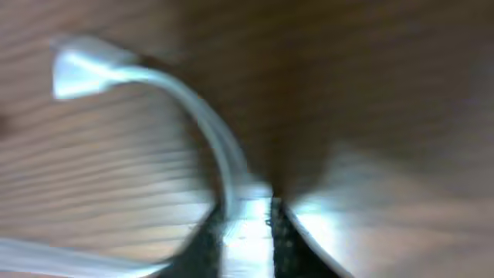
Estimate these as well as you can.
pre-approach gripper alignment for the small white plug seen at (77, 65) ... Left 0.053 m, up 0.059 m.
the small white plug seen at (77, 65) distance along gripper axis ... 0.008 m.
